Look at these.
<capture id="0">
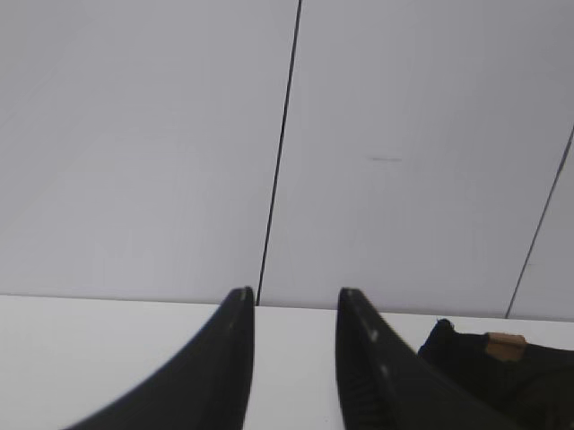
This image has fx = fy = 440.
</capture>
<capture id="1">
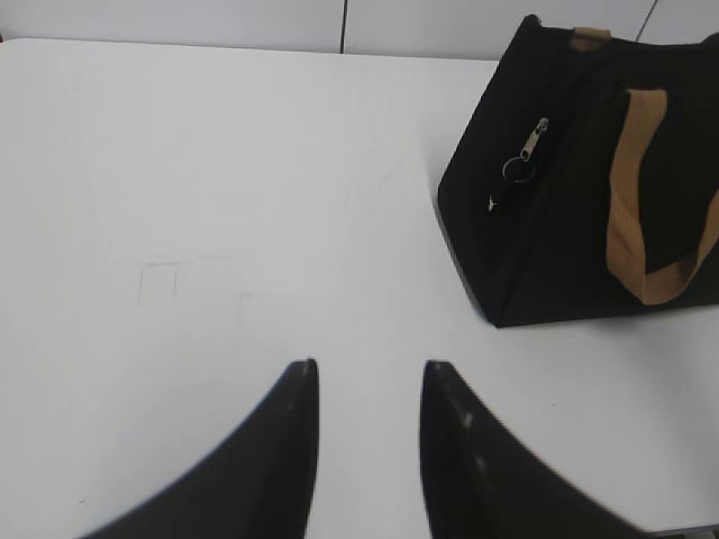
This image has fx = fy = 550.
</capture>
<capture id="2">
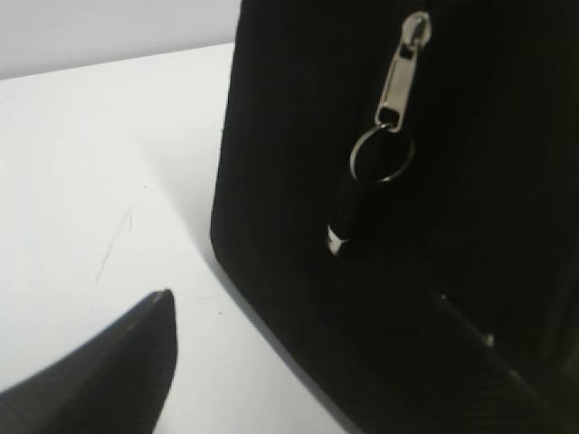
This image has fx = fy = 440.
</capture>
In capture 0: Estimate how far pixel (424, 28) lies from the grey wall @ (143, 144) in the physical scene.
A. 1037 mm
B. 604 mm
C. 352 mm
C
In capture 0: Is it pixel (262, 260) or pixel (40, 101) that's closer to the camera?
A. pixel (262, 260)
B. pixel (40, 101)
B
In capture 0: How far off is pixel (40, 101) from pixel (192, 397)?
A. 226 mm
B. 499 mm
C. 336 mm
B
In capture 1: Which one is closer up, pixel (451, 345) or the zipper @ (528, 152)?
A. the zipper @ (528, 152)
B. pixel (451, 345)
A
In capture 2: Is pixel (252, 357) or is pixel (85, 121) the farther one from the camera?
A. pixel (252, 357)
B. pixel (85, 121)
B
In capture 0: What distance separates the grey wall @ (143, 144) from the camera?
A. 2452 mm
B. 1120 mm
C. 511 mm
C
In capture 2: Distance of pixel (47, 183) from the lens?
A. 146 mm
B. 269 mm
B
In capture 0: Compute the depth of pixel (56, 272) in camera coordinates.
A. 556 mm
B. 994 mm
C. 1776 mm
A
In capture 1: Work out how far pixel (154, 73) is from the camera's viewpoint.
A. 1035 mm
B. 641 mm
B
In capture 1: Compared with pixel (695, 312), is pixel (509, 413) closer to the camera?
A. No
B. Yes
B
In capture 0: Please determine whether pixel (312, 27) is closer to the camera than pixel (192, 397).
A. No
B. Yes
A
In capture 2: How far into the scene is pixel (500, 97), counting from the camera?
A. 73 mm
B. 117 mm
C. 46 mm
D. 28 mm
B
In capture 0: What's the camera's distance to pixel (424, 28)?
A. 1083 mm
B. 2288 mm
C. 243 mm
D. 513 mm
D
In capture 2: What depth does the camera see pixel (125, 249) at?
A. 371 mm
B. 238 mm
B
